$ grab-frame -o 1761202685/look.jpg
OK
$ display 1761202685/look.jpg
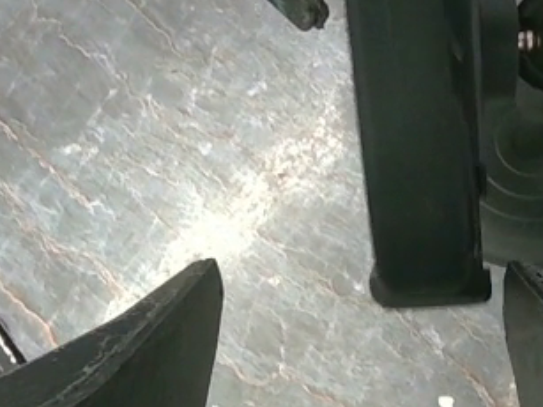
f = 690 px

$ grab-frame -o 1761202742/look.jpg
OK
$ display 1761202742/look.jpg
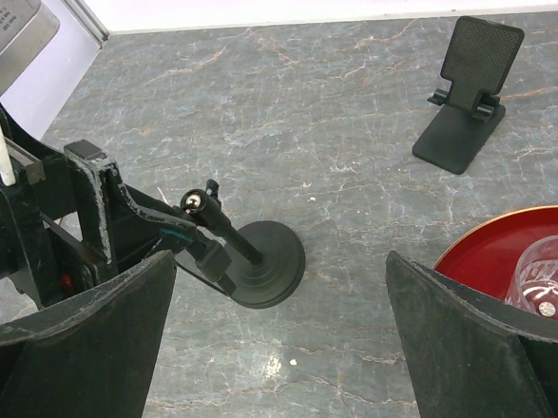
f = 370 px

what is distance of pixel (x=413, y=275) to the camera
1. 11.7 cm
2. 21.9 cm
1.
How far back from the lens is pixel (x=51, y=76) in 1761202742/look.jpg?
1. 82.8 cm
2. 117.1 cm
1.
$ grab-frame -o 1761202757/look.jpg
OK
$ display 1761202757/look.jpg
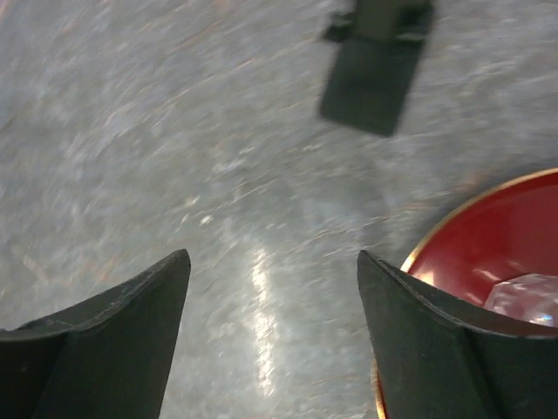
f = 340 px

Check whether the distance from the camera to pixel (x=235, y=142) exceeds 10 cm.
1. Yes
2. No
1.
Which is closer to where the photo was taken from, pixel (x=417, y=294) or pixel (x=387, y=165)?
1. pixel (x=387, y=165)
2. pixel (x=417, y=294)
2.
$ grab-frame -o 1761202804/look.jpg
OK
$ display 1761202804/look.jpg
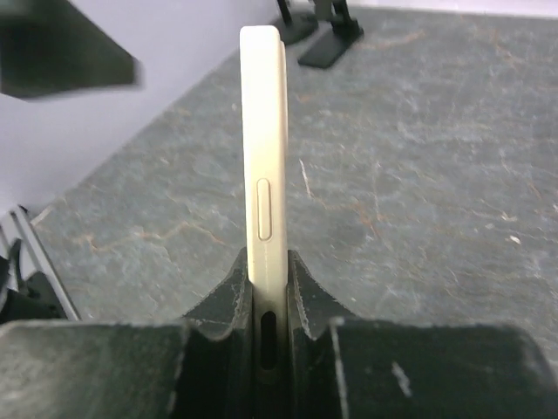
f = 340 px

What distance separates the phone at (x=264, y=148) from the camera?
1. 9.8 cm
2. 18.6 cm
1.
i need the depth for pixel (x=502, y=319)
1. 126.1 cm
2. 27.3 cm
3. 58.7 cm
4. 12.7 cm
2.
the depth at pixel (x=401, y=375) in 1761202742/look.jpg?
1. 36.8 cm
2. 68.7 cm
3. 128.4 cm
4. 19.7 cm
1.
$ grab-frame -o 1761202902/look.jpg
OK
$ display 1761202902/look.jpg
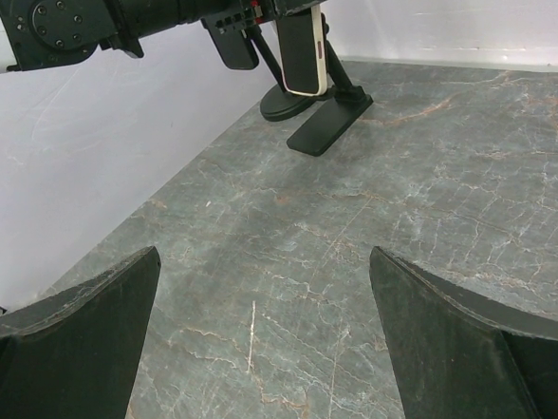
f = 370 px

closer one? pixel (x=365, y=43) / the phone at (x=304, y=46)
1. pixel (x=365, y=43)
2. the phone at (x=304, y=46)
2.
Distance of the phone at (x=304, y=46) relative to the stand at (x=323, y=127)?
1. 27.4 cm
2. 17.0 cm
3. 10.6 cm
3.
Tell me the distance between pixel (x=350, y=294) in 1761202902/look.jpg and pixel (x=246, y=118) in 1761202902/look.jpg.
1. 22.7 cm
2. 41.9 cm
2.
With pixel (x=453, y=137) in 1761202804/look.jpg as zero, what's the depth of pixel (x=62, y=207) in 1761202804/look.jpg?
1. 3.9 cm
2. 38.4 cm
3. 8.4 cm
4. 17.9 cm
4.
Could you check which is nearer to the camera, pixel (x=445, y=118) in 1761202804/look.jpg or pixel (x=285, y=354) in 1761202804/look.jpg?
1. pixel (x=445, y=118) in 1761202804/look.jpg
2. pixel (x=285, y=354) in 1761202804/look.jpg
2.
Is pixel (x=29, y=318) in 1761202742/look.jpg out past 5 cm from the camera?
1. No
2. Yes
2.
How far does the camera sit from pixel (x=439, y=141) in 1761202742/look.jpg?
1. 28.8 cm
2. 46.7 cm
2.
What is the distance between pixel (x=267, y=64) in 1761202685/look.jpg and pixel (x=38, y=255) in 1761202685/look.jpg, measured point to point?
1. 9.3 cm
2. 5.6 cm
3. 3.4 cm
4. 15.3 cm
4.
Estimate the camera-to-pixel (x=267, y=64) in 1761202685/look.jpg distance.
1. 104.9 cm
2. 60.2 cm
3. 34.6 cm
3.
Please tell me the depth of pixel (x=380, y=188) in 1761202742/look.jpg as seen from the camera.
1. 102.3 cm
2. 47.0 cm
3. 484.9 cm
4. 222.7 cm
2.
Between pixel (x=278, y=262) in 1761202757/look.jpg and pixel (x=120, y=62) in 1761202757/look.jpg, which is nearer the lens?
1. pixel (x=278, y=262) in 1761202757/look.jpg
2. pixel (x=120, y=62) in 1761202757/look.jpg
1.
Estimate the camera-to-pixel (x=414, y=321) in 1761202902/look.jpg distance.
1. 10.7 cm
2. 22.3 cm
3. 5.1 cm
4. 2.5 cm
1.
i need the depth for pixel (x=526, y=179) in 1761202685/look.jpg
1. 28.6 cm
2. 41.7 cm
1.
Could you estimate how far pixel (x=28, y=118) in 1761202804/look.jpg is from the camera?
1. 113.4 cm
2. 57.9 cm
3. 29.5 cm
2.
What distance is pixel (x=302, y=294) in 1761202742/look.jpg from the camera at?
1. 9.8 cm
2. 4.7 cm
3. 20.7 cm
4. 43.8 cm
4.
